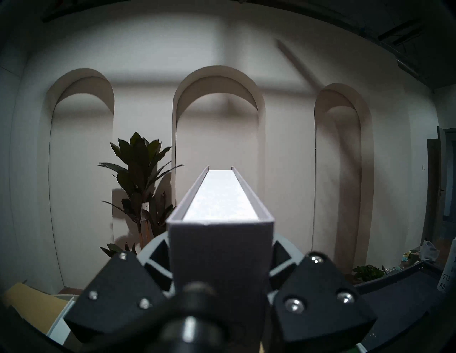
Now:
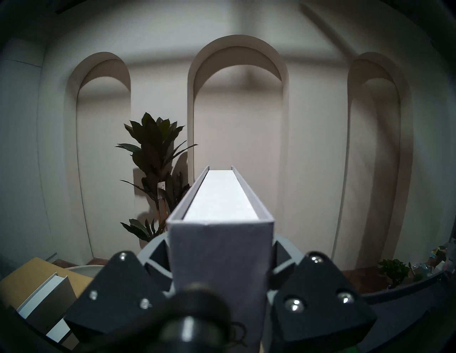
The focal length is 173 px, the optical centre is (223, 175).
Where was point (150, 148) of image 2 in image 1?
[136, 167]
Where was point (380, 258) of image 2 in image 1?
[353, 265]
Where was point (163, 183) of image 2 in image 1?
[147, 204]
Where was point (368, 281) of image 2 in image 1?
hidden
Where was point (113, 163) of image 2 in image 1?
[88, 183]
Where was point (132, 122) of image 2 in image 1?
[120, 141]
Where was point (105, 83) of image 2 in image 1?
[85, 99]
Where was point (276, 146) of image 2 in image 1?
[254, 167]
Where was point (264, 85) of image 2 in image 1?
[242, 112]
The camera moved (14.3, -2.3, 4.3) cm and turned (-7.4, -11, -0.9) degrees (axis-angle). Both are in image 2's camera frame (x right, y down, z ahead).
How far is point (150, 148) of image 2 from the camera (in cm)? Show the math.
In image 1: (136, 167)
Lens distortion: small
With the camera's turn undone = (136, 167) rotated by (7.4, 11, 0.9) degrees = (174, 145)
Parallax in x = 174 - 150 = 24 px
Pixels from centre = 174 - 223 = -49 px
Depth = (focal length × move right - pixels from centre × move ahead) / parallax = (173 × 14.3 - (-49) × 4.3) / 24 = (2473.9 - (-210.7)) / 24 = 2684.6 / 24 = 111.9 cm
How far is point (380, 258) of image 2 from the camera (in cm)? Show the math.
In image 1: (353, 265)
Lens distortion: too large to triangulate
Estimated depth ≈ 160.4 cm
